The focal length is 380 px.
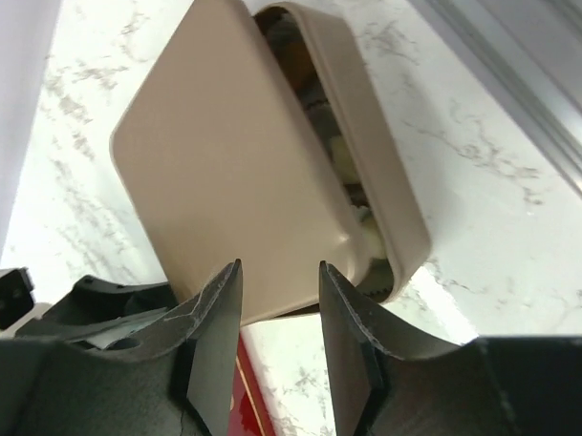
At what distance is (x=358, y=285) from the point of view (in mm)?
213

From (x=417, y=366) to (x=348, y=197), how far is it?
0.16 m

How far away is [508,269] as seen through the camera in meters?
0.23

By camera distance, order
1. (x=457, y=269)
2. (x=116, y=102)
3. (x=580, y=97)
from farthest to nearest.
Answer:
(x=116, y=102) → (x=457, y=269) → (x=580, y=97)

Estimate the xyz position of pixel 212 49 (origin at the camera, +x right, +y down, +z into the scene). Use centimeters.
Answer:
(-4.4, -9.5, 20.7)

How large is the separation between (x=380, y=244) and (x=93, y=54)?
387 millimetres

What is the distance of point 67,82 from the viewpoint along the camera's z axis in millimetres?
452

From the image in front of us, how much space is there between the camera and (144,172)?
0.929 ft

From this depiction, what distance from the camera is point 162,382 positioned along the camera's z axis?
5.3 cm

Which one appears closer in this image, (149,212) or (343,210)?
(343,210)

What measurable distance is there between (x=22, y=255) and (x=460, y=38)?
811 mm

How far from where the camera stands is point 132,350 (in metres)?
0.07

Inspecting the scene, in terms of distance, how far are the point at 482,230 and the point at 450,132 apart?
0.06 metres

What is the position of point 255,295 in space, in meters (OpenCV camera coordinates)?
(-0.023, 0.050, 0.243)

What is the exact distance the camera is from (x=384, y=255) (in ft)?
0.68

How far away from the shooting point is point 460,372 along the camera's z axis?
0.04m

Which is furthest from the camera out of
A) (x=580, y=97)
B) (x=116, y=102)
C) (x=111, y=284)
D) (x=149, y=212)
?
(x=116, y=102)

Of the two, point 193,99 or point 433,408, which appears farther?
point 193,99

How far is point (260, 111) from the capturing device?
20.0cm

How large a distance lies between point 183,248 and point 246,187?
0.09m

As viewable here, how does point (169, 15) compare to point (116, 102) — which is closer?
point (169, 15)

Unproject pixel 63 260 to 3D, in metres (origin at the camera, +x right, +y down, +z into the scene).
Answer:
(-0.373, 0.071, 0.601)

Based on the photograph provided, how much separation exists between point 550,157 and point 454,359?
8.23 inches
